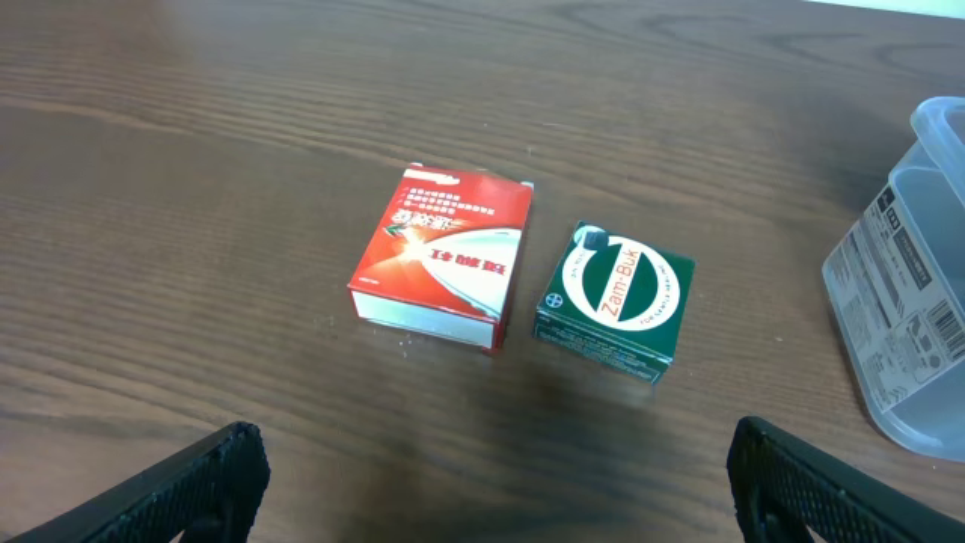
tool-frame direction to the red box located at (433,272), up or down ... down
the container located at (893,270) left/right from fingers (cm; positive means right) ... 17.2
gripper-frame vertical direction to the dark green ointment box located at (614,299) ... down
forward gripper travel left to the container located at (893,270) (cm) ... 11.3
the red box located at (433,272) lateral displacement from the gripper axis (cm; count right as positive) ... -2.4
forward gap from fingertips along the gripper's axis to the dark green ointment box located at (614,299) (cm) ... 12.7
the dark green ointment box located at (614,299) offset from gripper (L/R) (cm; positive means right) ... 5.9
